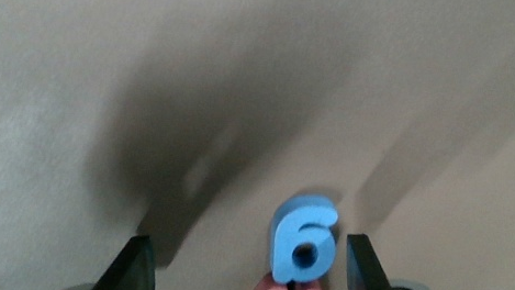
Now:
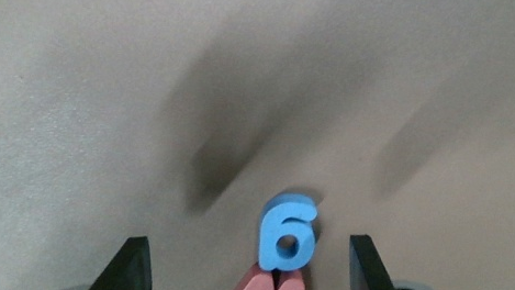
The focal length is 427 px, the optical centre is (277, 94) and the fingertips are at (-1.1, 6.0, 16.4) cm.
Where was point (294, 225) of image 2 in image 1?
[312, 231]
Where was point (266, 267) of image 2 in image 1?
[280, 279]
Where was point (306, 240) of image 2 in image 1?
[326, 247]
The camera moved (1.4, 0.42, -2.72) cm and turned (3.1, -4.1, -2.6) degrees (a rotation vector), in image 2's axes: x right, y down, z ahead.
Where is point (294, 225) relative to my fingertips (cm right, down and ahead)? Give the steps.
Same point in image 1: (312, 231)
Lens distortion: small
Without the rotation = (312, 231) rotated by (-3.1, 4.1, 2.6) degrees = (337, 260)
Disparity in x = 337 - 294 = 43 px
Pixels from centre = 337 - 277 = 60 px
Depth = (focal length * move right - pixels from centre * move ahead) / disparity = (427 * 1.4 - 60 * (-2.72)) / 43 = (597.8 - (-163.2)) / 43 = 761 / 43 = 17.7 cm
Right of the camera = (x - centre x) * depth / focal length = (294 - 277) * 17.7 / 427 = 0.7 cm
Down from the camera = (y - centre y) * depth / focal length = (225 - 94) * 17.7 / 427 = 5.4 cm
Offset = (right, down, depth) - fingertips = (0.7, 5.4, 17.7) - (-1.1, 6.0, 16.4) = (1.8, -0.6, 1.3) cm
Is that point where the fingertips would close? maybe
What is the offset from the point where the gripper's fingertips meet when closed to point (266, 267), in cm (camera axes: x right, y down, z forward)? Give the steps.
Same point in image 1: (280, 279)
Lens distortion: small
Without the rotation = (280, 279) rotated by (-3.1, 4.1, 2.6) degrees = (302, 308)
Disparity in y = 308 - 267 = 41 px
Pixels from centre = 308 - 94 = 214 px
Depth = (focal length * move down - pixels from centre * move ahead) / disparity = (427 * 0.42 - 214 * (-2.72)) / 41 = (179.34 - (-582.08)) / 41 = 761.42 / 41 = 18.6 cm
Right of the camera = (x - centre x) * depth / focal length = (266 - 277) * 18.6 / 427 = -0.5 cm
Down from the camera = (y - centre y) * depth / focal length = (267 - 94) * 18.6 / 427 = 7.5 cm
Offset = (right, down, depth) - fingertips = (-0.5, 7.5, 18.6) - (-1.1, 6.0, 16.4) = (0.6, 1.5, 2.2) cm
Is that point where the fingertips would close? no
